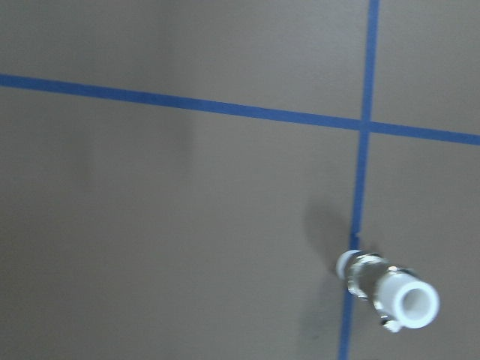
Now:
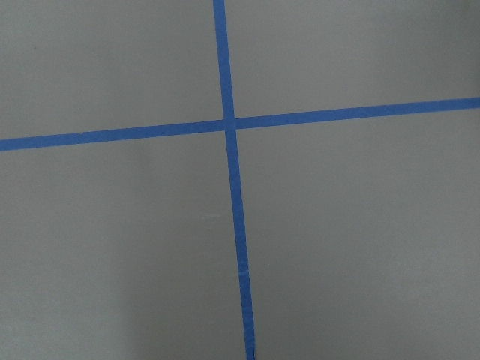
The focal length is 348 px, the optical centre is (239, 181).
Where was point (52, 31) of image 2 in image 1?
out of view
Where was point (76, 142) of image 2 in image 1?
out of view
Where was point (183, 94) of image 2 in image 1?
out of view
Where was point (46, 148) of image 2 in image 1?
out of view
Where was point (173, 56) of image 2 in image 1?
out of view
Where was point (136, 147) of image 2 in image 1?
out of view
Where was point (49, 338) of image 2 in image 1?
out of view
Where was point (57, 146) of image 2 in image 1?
out of view
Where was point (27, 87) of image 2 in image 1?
out of view
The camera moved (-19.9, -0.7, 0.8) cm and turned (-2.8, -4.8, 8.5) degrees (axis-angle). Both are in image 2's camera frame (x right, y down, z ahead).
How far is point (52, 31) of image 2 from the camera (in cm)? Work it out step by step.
Match in image 1: out of view, so can't triangulate
Depth ≈ 30.5 cm
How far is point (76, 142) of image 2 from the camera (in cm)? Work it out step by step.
Match in image 1: out of view, so can't triangulate
Depth ≈ 31.2 cm
